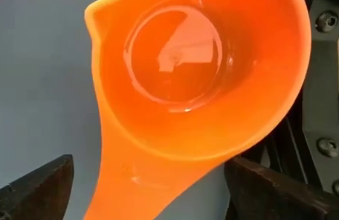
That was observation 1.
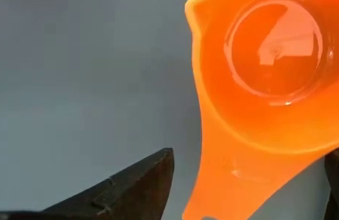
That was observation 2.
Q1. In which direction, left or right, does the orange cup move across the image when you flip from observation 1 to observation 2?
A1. right

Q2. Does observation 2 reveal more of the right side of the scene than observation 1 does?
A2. no

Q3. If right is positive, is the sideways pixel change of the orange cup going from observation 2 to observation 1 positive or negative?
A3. negative

